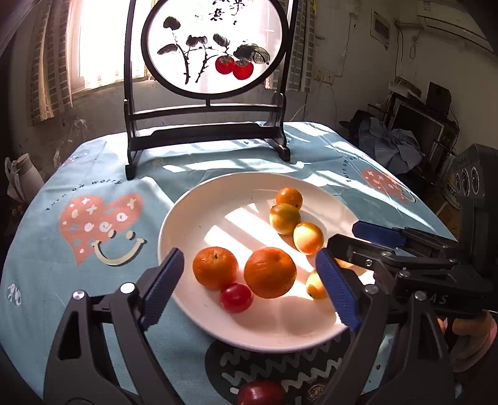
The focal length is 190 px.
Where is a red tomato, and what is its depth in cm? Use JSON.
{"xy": [236, 297], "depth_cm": 15.2}
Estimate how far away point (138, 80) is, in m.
0.70
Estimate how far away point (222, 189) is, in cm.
28.2
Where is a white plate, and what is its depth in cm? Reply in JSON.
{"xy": [199, 215], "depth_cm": 24.8}
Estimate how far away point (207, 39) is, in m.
0.28
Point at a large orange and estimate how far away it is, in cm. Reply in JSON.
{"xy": [269, 272], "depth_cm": 13.8}
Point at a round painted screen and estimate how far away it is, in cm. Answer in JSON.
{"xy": [215, 47], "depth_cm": 29.2}
